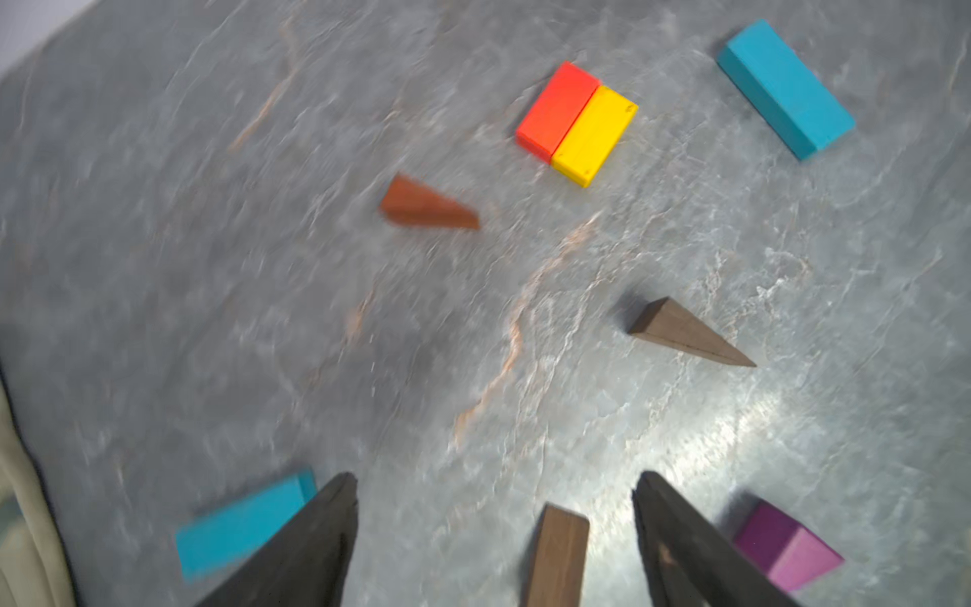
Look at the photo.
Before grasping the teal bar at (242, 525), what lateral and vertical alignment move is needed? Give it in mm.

158 millimeters left and 131 millimeters down

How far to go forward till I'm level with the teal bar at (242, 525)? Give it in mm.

approximately 71 millimeters

